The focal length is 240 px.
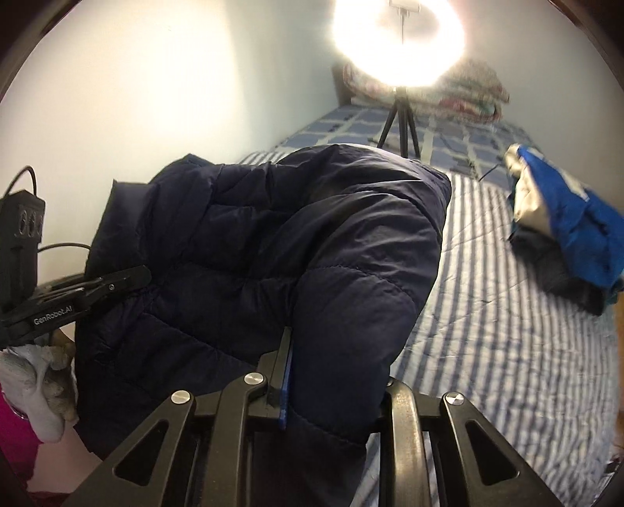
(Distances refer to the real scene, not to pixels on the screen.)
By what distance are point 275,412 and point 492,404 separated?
0.302 metres

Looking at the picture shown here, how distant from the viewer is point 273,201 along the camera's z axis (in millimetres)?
195

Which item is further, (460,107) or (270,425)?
(460,107)

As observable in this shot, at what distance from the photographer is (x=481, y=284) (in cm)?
31.5

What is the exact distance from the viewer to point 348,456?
2.68 inches

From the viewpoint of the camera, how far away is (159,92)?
0.880ft

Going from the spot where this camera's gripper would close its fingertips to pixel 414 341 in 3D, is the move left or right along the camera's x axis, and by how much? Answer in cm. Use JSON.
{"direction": "right", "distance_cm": 12.1}

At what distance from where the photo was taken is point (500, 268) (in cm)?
32.5

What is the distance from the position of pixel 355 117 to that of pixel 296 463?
3.273 ft

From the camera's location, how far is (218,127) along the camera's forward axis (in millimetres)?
435

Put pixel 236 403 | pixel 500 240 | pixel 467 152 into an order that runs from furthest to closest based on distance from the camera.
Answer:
pixel 467 152
pixel 500 240
pixel 236 403

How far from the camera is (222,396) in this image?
0.069 meters

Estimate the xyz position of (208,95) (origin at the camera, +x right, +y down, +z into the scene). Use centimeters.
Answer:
(-22.6, -35.4, 36.8)

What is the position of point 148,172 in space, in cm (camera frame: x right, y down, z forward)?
(-29.7, -16.9, 32.6)

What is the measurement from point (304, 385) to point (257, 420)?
0.024 meters

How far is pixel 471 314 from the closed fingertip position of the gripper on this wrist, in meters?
0.271

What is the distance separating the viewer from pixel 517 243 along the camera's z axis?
1.131ft

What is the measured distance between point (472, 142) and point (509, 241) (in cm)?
50.2

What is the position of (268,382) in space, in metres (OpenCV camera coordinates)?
(-0.018, 0.041, 0.081)

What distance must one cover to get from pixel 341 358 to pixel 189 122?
1.619 feet

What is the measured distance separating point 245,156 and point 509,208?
653 mm

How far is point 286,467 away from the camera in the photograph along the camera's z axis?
0.068 m

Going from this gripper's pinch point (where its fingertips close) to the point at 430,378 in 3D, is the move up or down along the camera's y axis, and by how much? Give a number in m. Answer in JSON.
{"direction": "down", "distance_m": 0.097}

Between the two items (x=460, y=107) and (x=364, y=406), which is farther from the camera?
(x=460, y=107)

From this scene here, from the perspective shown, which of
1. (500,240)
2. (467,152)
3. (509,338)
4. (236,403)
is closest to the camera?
(236,403)

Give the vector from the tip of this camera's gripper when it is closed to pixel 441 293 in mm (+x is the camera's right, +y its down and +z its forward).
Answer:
(175, -1, 188)

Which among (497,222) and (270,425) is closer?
(270,425)
